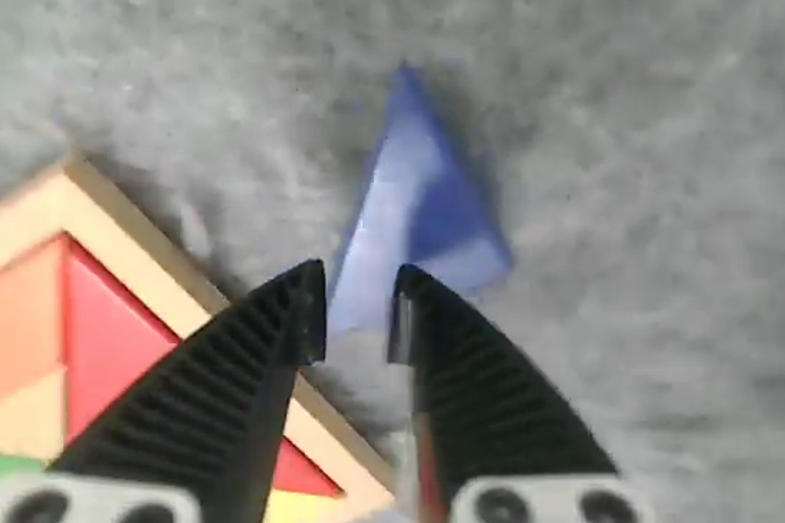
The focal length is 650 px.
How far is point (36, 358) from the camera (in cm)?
14.7
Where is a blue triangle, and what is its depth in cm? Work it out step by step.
Pixel: (416, 213)
Endpoints: (364, 198), (507, 243)
Span in the image = sqrt((507 - 364)^2 + (243 - 198)^2) = 150 px
Physical span ≈ 3.2 cm
Depth = focal length * physical span / span in the image = 650 * 3.2 / 150 = 13.9 cm
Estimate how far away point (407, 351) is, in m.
0.114
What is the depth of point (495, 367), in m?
0.099
